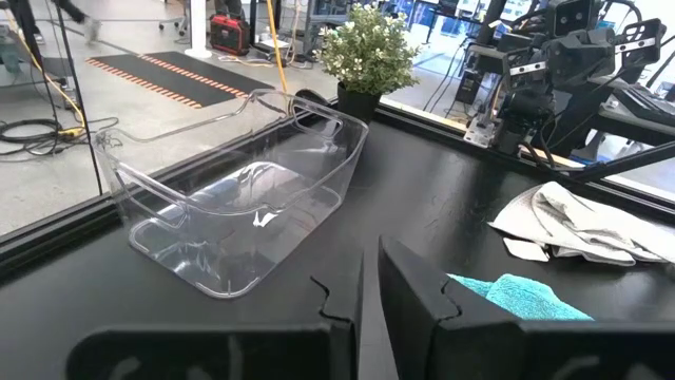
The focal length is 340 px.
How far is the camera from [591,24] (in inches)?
18.72

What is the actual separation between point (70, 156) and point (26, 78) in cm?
103.2

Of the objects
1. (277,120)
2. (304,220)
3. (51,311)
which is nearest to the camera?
(51,311)

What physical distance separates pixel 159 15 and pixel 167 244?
514.4cm

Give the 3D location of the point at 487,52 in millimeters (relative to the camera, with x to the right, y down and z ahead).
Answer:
(469, -450, 1079)

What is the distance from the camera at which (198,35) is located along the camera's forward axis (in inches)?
158.12

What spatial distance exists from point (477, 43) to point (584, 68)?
0.793 metres

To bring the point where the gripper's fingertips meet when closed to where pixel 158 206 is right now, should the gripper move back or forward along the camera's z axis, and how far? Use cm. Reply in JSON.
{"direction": "forward", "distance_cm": 15.5}

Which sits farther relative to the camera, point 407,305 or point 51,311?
point 51,311

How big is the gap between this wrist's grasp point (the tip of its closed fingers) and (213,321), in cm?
22.9

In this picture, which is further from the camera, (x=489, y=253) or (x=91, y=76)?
(x=91, y=76)

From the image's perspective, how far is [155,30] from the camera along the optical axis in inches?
174.26

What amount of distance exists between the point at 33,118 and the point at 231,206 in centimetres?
253.1

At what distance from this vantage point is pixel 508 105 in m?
0.638

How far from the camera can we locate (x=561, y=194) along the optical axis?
1.676 feet

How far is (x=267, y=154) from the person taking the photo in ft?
1.672

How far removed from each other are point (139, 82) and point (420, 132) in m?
3.103

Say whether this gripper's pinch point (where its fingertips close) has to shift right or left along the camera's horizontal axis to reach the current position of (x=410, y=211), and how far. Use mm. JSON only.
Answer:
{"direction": "right", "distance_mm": 89}

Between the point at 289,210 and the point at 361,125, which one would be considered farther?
the point at 361,125

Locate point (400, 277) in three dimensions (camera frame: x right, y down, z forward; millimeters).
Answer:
(14, 19, 80)

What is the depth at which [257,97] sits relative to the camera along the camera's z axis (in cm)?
48.0

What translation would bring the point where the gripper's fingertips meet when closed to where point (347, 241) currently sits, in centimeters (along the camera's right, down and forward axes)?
(-0.2, 3.7, 29.6)

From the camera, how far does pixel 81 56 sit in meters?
3.215

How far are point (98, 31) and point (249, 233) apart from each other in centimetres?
497.0

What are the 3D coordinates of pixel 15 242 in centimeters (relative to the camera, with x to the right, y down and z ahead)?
(-28.2, 4.2, 29.3)

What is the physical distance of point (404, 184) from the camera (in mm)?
545

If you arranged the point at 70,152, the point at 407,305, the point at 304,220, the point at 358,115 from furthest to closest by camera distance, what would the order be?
the point at 70,152, the point at 358,115, the point at 304,220, the point at 407,305
